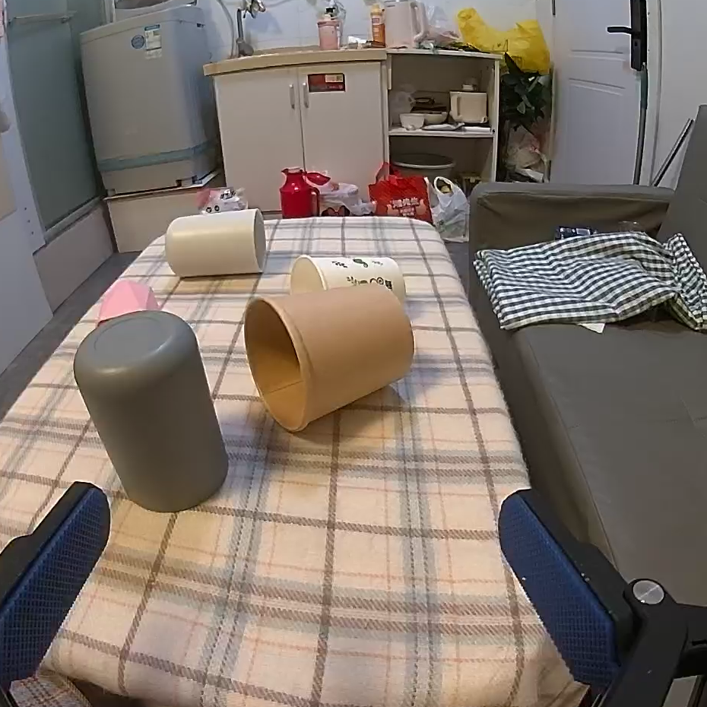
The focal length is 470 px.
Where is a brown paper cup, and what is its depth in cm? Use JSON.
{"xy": [329, 348], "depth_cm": 27.0}
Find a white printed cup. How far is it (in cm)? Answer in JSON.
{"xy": [312, 273], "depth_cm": 36.4}
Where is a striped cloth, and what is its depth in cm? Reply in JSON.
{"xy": [600, 277], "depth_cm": 78.5}
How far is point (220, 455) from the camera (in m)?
0.266
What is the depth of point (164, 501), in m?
0.252
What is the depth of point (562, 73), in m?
1.538
